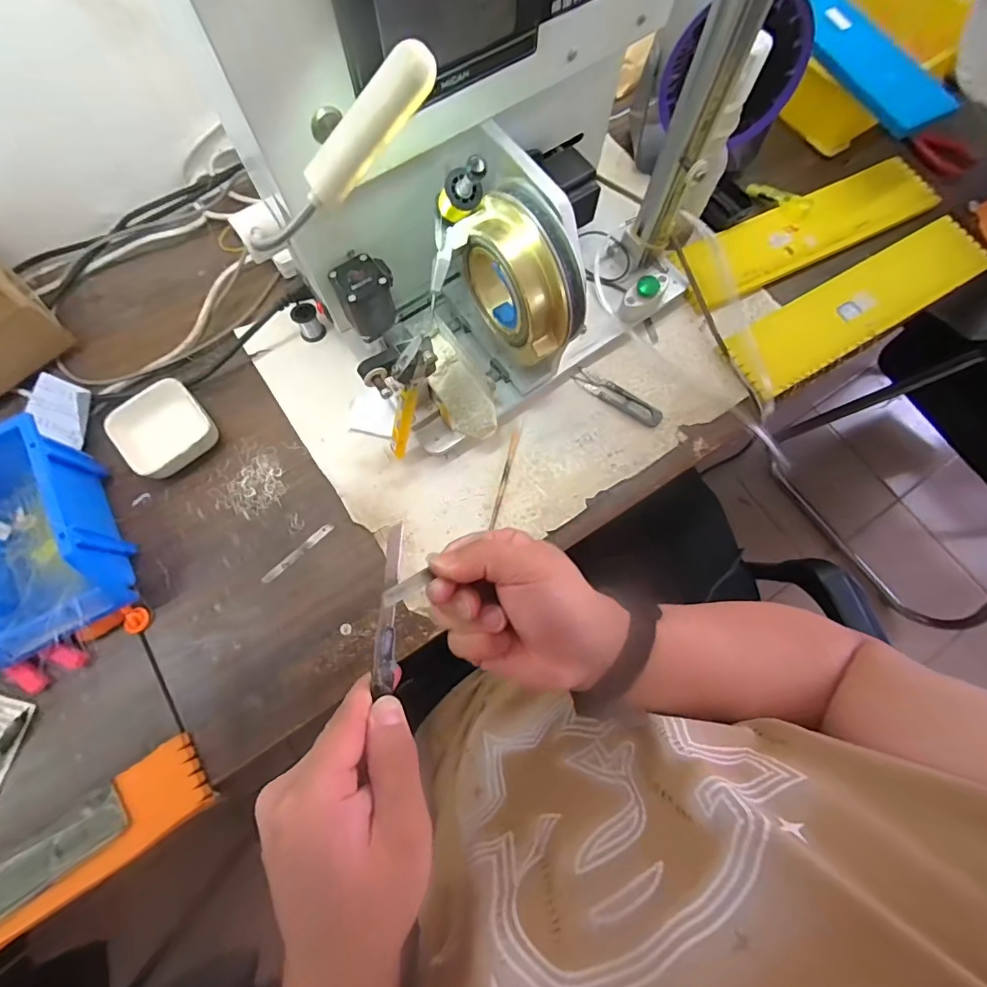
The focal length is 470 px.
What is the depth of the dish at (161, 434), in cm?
46.9
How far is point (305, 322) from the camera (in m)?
0.492
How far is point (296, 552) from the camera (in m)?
0.453
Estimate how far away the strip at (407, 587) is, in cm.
25.8
